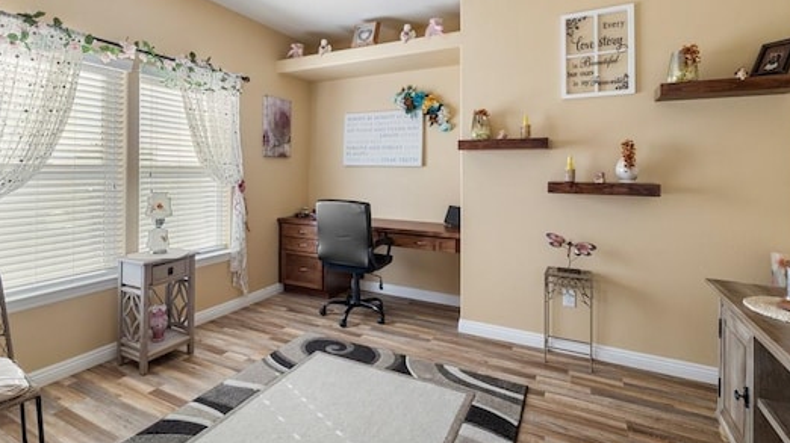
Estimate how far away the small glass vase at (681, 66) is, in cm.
233.0
